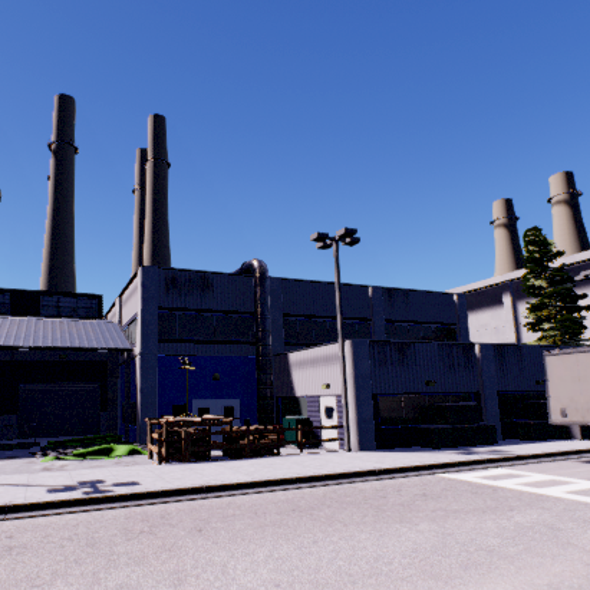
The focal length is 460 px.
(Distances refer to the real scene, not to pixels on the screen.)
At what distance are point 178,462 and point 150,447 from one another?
2.63m

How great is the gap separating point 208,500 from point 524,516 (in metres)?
7.38

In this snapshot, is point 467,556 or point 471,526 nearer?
point 467,556

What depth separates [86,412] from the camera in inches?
1134

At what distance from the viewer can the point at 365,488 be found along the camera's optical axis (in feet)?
44.0

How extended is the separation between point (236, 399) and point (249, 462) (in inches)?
387

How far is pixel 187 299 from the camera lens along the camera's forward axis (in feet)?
86.4

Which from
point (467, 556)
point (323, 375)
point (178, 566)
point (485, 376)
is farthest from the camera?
point (485, 376)

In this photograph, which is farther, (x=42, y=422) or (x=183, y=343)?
(x=42, y=422)

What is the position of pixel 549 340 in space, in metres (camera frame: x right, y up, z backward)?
(16.70, -3.32, -33.44)

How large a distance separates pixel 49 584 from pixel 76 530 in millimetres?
2985

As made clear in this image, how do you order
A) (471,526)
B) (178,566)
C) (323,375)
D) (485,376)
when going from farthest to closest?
1. (485,376)
2. (323,375)
3. (471,526)
4. (178,566)

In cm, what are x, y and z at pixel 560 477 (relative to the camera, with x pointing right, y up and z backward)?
(821, -584, -1542)

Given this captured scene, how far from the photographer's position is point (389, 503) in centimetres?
1160

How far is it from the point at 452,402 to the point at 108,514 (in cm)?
1854

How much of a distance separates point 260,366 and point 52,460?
12182mm

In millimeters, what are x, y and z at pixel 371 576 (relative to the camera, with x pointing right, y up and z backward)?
(1100, -4220, -6784)

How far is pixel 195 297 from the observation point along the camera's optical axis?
26.6 metres

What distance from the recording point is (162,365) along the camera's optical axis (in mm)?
24740

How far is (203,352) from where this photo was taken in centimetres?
2610

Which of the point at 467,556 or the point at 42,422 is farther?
the point at 42,422

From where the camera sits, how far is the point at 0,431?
2577cm

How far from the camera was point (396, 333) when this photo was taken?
1334 inches
